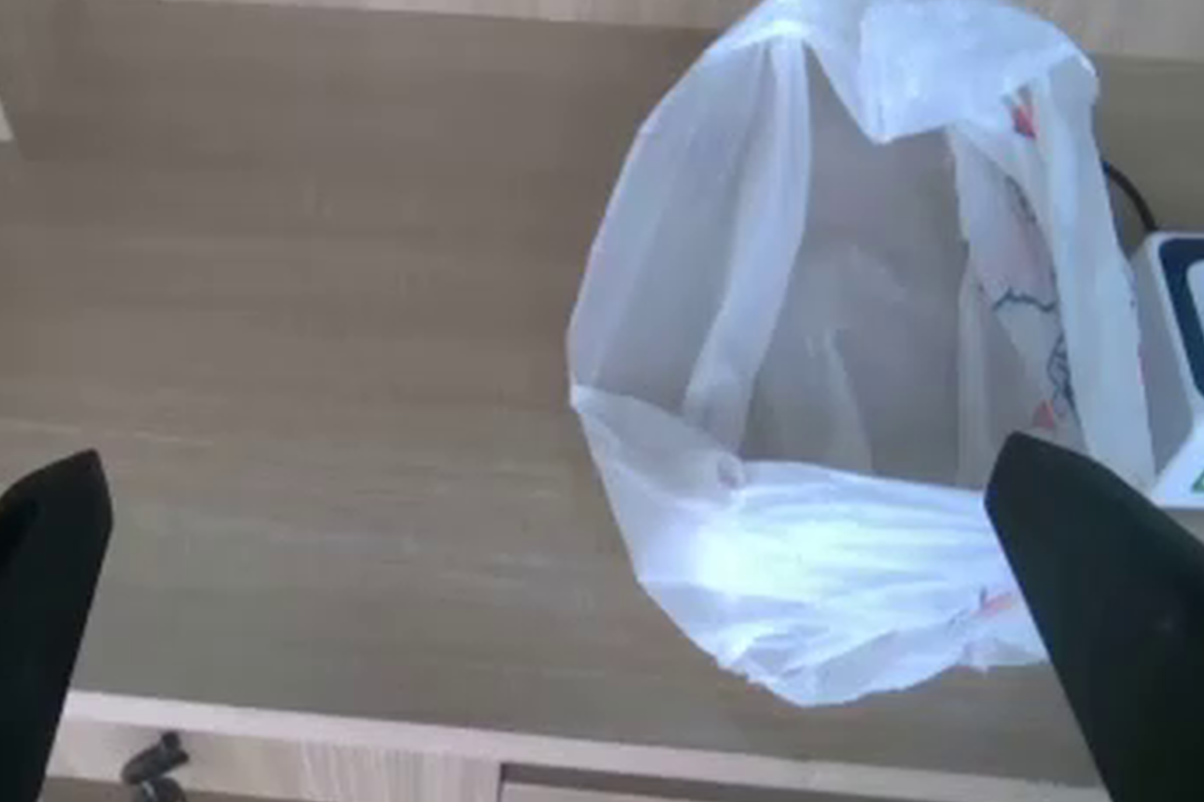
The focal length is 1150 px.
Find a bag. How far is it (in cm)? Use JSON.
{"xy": [855, 337], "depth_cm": 55.0}
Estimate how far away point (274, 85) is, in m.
0.668
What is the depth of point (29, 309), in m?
0.568
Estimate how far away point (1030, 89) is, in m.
0.482
